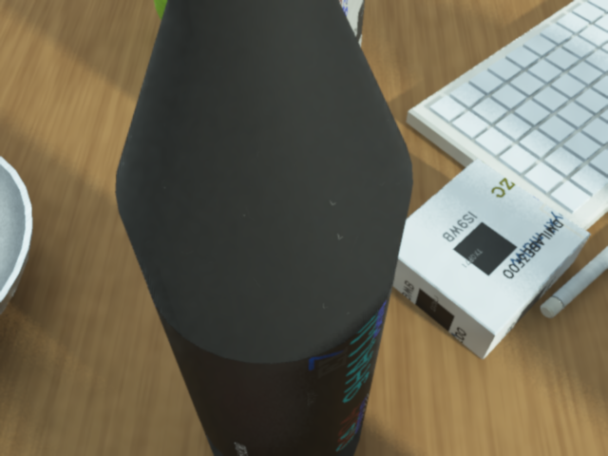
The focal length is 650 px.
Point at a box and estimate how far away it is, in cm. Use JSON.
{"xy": [484, 256], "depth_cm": 33.8}
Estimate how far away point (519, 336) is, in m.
0.344
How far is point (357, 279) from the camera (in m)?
0.154
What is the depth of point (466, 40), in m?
0.484
